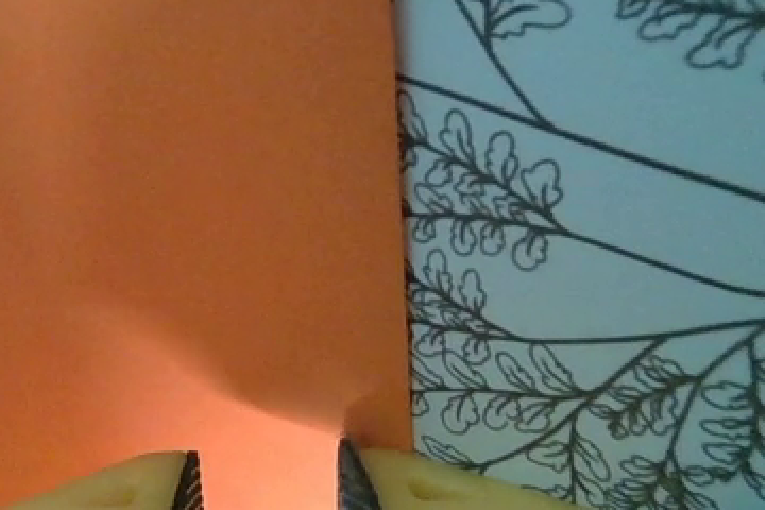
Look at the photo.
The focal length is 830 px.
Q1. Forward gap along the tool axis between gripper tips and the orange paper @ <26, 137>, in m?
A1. About 0.023 metres along the axis.

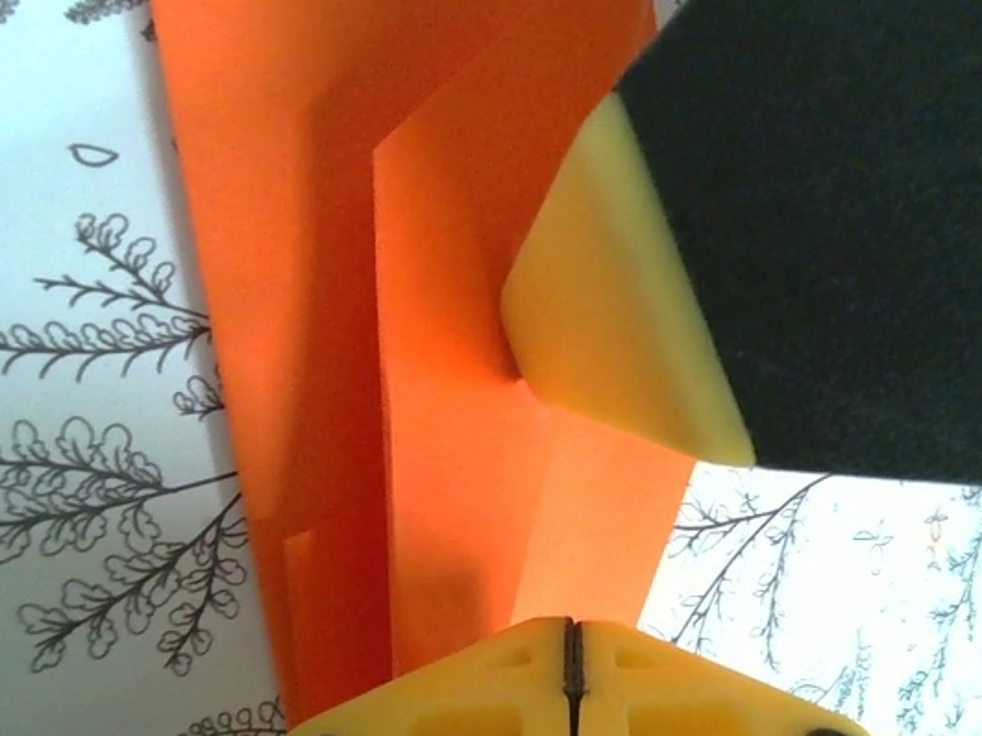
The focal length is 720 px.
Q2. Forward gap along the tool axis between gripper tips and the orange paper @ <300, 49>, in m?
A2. About 0.033 metres along the axis.

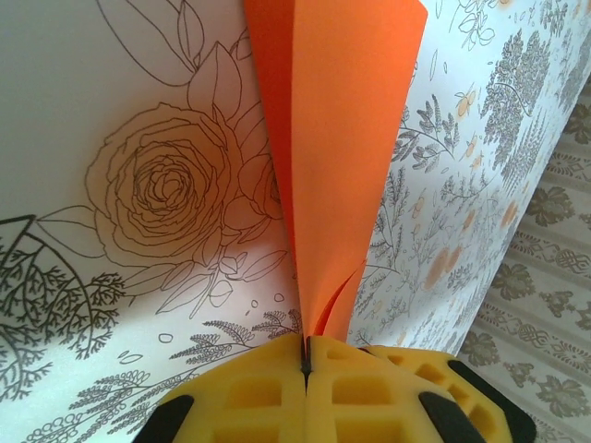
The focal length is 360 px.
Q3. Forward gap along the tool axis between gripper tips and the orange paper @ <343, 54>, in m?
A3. About 0.051 metres along the axis.

